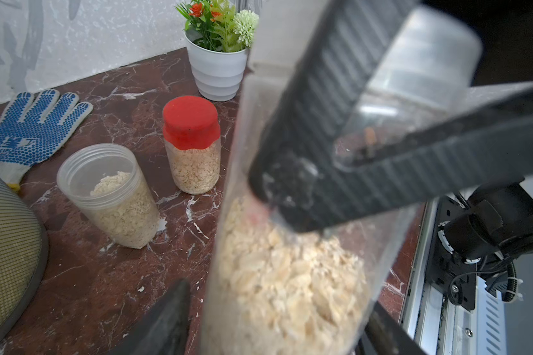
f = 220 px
Operator: Guess the length of the jar near (192, 128). I need it in millimeters.
Robot: 135 millimeters.
Operator: Ignore everything else; how wide is the jar near (192, 128)? I need it in millimeters.
Robot: 68 millimeters.
Operator: For this image, determine the depth of the blue glove near (31, 131). I need it in millimeters.
Robot: 353 millimeters.
Operator: The jar near (192, 128) is how far from the camera? I need it in millimeters.
Robot: 254 millimeters.
